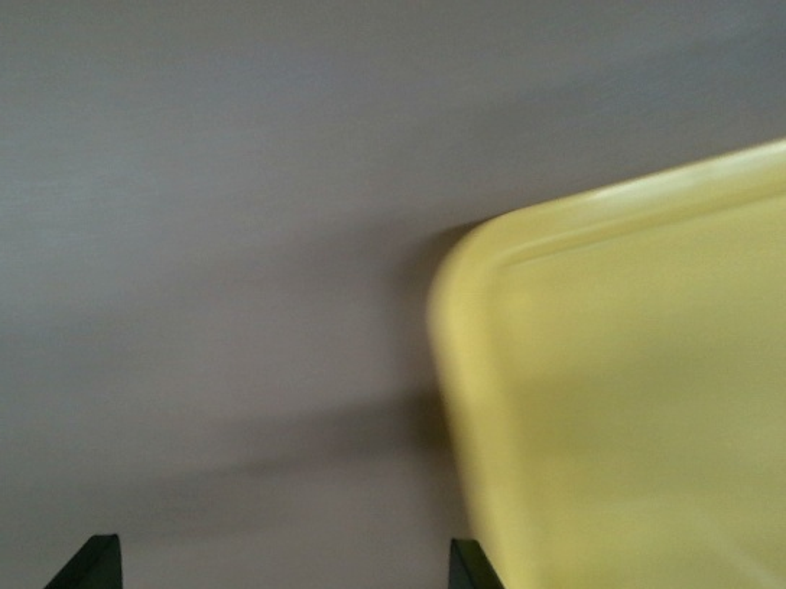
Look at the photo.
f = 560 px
how far left-right is the yellow tray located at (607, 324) relative to the hand
(A) left 0.132 metres
(B) right 0.132 metres
-> (B)
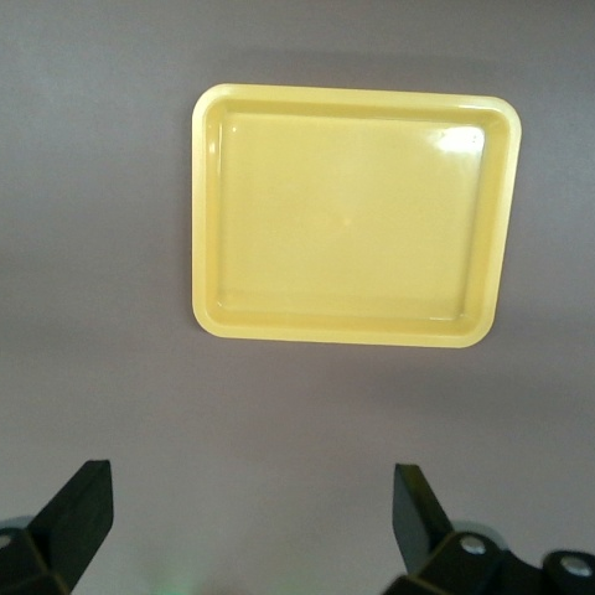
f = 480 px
how far left-right is the yellow tray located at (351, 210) relative to the hand
(A) right 0.082 metres
(B) left 0.082 metres
-> (A)
